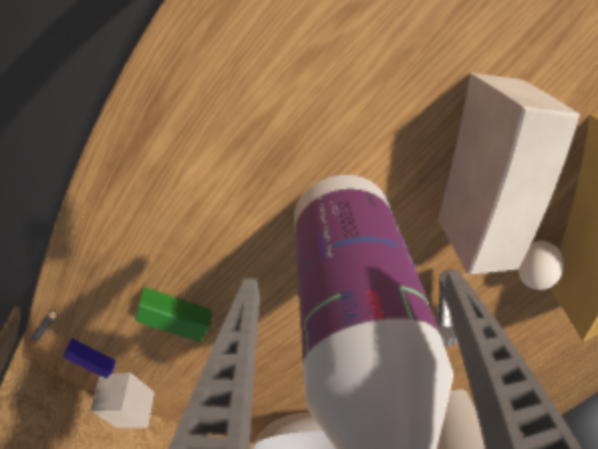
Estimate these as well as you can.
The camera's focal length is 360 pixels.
Operator: Does the end effector have to travel left to line up with the cube at (123, 401)? (yes/no)
Robot: yes
Operator: Give the straight-line distance between the block at (89, 359) and the tool tip. Use millimetres. Tell me briefly.
Robot: About 324 millimeters.
Operator: In this image, is the bowl at (296, 441) less than 300 millimeters from the tips of the fingers? (yes/no)
Robot: no
Operator: sideways move needed to align with the block at (174, 315), in millimetres? Tell me briefly.
Robot: Approximately 113 millimeters to the left.
Operator: Which of the two, the ball or the bottle, is closer to the fingers of the gripper? Tell me briefly.
Robot: The bottle, it's closer.
